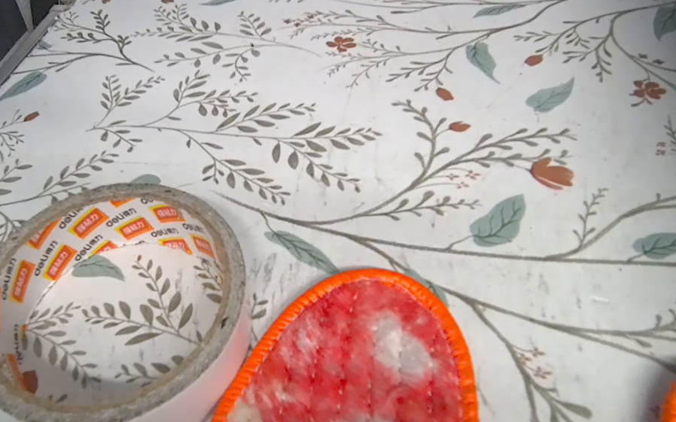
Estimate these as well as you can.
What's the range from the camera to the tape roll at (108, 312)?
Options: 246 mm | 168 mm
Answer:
168 mm
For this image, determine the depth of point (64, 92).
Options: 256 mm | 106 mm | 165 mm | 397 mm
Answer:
256 mm
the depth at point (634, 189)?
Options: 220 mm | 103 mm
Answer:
220 mm
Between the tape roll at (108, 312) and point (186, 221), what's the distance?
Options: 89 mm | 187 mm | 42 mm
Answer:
42 mm
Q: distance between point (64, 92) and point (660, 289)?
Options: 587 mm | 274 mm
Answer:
274 mm
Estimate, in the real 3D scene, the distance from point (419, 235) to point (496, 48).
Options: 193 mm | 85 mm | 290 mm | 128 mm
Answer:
128 mm
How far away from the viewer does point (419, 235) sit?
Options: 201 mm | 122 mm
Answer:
201 mm
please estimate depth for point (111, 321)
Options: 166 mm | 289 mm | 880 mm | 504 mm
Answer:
166 mm
